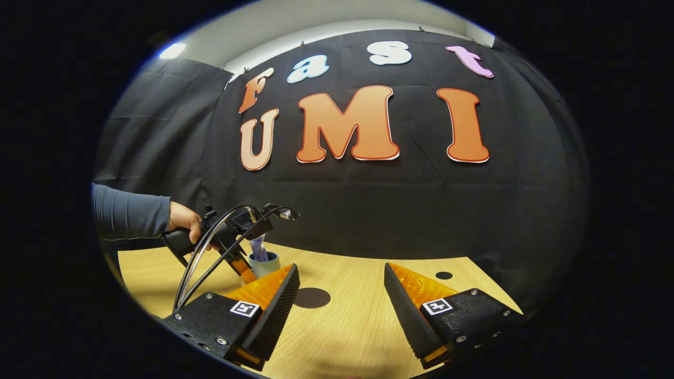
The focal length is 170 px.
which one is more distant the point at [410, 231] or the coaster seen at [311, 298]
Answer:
the point at [410, 231]
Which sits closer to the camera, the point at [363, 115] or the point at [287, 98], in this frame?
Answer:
the point at [363, 115]
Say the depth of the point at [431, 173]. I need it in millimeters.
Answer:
429 millimeters
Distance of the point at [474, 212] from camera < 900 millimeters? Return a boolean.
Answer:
true
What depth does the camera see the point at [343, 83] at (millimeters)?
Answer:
492 millimeters
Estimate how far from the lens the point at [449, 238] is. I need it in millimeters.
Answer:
434 millimeters
